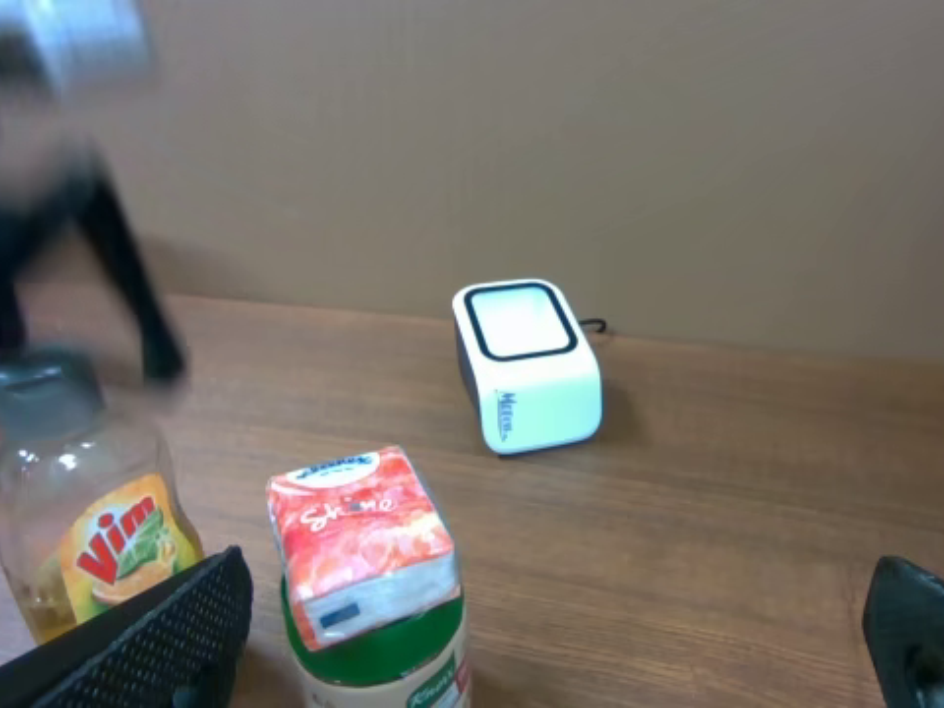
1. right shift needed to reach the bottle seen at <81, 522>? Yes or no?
no
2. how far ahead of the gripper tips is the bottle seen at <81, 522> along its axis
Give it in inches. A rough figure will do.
4 in
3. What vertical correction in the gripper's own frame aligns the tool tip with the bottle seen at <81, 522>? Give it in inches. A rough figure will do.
down: 3 in
